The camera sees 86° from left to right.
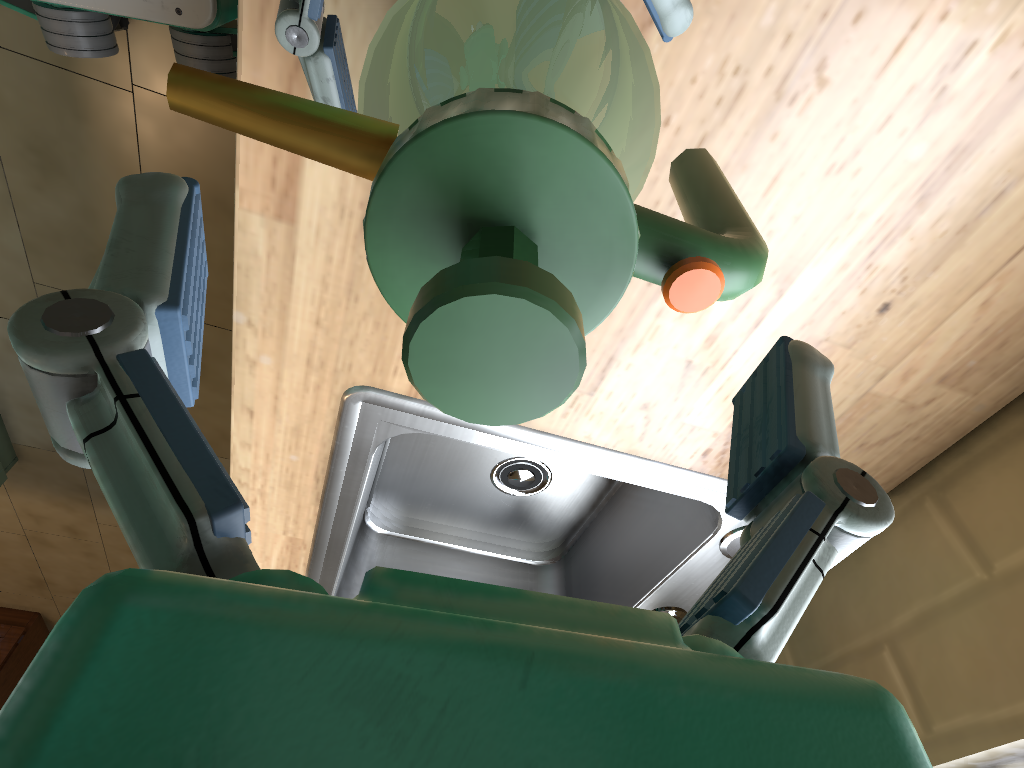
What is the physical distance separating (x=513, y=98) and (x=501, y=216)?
1.01 inches

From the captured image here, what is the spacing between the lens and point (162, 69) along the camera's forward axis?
3.685 ft

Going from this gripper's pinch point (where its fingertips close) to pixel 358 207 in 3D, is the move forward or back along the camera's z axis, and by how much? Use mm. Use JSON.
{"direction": "forward", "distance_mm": 232}

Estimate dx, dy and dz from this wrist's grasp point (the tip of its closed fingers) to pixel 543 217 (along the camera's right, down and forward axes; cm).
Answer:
(0.9, -2.1, 0.4)

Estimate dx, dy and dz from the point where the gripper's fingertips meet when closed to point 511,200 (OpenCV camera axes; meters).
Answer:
(0.002, -0.024, 0.002)

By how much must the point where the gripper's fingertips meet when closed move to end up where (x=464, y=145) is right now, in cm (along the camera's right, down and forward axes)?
(-0.8, -3.4, -0.6)

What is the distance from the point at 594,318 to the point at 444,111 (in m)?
0.063

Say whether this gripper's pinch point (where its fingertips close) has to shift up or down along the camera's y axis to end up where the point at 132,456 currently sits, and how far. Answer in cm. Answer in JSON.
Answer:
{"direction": "down", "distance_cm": 2.7}

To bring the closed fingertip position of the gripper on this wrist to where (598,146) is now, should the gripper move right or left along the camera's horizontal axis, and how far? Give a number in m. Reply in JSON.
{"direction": "right", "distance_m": 0.021}

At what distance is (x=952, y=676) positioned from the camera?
451mm

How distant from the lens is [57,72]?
1.130 m

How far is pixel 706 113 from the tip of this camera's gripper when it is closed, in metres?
0.260

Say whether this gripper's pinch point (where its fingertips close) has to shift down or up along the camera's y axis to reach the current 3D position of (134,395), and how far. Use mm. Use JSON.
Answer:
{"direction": "down", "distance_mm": 20}

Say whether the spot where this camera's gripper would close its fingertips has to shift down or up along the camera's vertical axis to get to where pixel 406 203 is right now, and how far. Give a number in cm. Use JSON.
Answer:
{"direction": "up", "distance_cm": 2.4}

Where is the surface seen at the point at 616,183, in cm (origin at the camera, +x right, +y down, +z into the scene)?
(2.4, -4.5, 12.4)

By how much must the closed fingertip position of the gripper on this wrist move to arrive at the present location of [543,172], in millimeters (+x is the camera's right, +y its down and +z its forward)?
(9, -29, -3)

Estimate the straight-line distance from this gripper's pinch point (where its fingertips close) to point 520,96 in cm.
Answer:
4.8

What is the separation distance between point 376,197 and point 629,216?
0.194 ft

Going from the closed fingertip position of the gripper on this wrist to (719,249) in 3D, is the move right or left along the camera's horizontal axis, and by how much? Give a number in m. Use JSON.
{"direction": "right", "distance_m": 0.066}

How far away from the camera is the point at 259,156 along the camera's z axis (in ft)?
1.104
